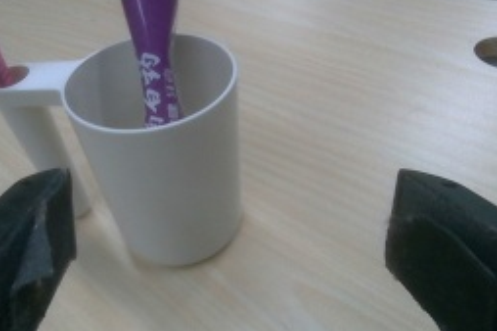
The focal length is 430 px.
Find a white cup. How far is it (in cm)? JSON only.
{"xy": [167, 175], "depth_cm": 17.5}
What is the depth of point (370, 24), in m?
0.377
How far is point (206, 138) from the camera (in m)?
0.168
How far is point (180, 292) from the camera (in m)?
0.217
